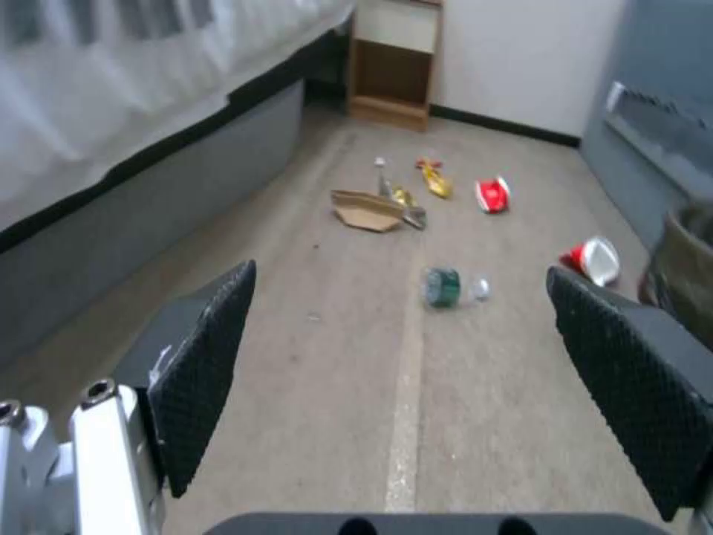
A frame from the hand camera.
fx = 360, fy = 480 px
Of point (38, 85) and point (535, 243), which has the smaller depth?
Point (38, 85)
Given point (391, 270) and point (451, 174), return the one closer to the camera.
Point (391, 270)
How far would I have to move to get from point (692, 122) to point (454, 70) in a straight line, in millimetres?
Approx. 1065 mm
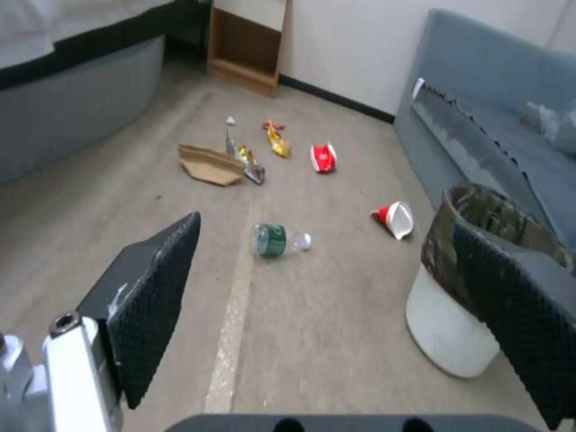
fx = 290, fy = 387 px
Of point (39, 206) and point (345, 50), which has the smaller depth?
Point (39, 206)
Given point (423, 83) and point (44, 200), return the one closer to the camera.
Point (44, 200)
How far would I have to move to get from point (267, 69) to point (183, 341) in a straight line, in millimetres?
Approx. 1506 mm
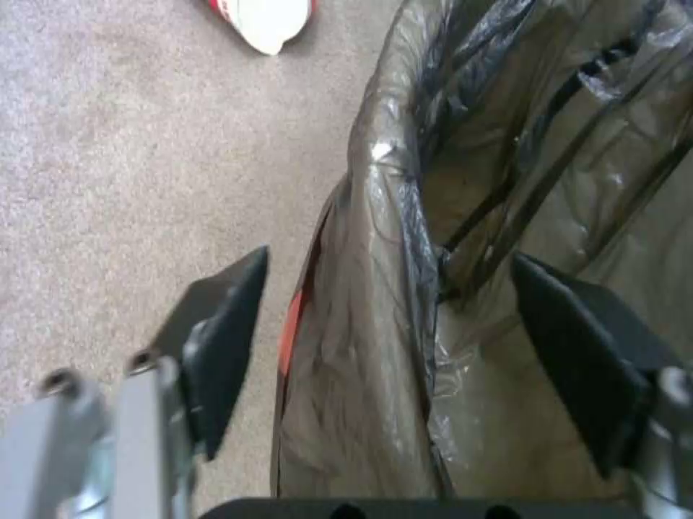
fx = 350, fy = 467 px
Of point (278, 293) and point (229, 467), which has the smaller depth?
Point (229, 467)
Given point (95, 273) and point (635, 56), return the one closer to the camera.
Point (635, 56)
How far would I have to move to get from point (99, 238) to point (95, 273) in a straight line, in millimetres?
Approx. 22 mm
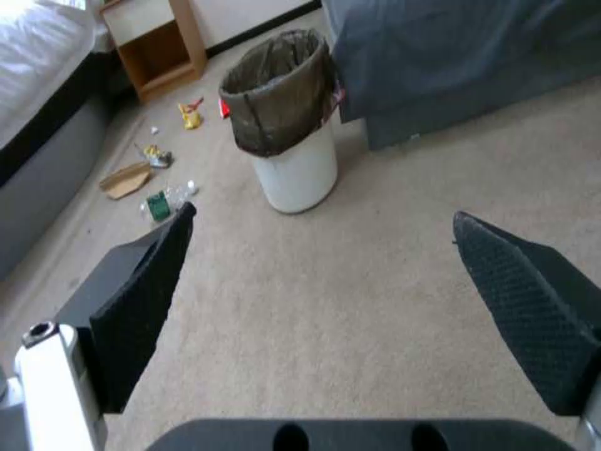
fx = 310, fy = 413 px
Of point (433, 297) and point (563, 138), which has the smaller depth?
Point (433, 297)
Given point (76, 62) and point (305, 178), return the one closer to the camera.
Point (305, 178)
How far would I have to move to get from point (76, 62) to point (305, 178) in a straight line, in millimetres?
Approx. 1336 mm
